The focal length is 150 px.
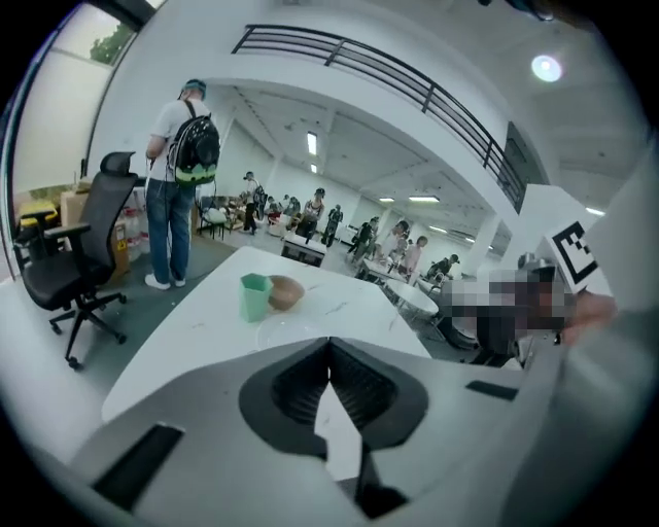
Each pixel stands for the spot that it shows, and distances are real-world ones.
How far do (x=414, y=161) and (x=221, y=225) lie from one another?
4.322 metres

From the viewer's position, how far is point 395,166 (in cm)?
312.3

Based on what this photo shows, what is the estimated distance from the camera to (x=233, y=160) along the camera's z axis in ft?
10.443

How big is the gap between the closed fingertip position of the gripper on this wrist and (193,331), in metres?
0.305

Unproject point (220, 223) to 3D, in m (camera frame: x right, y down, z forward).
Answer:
(-2.342, -0.839, 2.959)

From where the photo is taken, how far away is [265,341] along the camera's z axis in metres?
0.291

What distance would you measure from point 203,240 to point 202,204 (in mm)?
748

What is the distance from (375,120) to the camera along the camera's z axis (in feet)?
5.200

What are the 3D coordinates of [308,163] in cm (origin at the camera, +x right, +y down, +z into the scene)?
(-68.4, -349.2, 490.2)

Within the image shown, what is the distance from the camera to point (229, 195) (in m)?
3.710

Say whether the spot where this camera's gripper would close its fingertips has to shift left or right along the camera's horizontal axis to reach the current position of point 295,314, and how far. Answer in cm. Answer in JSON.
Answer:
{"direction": "left", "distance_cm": 9.7}

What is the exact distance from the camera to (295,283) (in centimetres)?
45.3

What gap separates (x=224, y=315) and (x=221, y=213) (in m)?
3.330

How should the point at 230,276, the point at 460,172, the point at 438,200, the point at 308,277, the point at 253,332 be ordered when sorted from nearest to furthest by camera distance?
the point at 253,332
the point at 230,276
the point at 308,277
the point at 460,172
the point at 438,200

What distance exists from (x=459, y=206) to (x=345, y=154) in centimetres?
340.5

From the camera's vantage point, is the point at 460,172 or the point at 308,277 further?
the point at 460,172

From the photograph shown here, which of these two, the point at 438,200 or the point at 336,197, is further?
the point at 336,197

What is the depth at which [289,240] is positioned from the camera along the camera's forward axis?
2071 mm

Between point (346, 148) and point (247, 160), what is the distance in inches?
114.69

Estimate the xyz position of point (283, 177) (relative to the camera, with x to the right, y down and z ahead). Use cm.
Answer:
(-158.0, -303.4, 504.7)

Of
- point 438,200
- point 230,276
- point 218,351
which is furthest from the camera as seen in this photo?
point 438,200

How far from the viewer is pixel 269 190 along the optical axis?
5195mm

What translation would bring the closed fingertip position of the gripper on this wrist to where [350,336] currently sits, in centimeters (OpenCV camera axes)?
(5.5, 15.1, 29.1)

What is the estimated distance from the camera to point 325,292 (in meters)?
0.566

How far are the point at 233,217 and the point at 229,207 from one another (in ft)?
1.135

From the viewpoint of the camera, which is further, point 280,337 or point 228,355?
point 280,337

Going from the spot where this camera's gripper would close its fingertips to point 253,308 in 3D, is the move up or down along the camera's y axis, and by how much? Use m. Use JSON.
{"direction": "down", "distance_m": 0.044}
